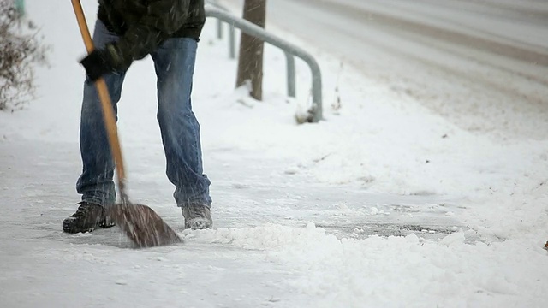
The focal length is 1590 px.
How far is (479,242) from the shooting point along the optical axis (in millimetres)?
7320

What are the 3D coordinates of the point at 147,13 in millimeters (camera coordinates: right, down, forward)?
(-590, -658, 7426)

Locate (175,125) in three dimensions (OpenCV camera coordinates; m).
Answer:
(-0.49, -0.14, 7.92)

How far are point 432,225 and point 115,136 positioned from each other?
2.03 metres

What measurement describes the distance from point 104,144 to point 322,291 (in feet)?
8.05

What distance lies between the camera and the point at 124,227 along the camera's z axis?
7117 mm

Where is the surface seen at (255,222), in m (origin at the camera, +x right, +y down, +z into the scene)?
(-0.10, 0.37, 8.55)

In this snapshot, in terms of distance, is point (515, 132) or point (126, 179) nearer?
point (126, 179)

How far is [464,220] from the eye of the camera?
8961mm

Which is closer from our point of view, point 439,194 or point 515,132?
point 439,194

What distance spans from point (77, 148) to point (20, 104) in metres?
2.51

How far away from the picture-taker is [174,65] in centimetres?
786

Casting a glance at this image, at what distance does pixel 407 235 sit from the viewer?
301 inches

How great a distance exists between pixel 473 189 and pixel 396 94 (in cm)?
1194

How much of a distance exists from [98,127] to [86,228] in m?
0.53

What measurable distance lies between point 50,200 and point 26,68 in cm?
713

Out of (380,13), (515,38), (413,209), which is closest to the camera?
(413,209)

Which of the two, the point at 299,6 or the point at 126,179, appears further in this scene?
the point at 299,6

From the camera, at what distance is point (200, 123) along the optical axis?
1549cm

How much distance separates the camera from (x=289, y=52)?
52.1 ft

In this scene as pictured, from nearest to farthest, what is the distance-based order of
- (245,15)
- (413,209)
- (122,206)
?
(122,206) → (413,209) → (245,15)

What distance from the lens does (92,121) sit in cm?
782

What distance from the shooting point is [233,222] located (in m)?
8.56
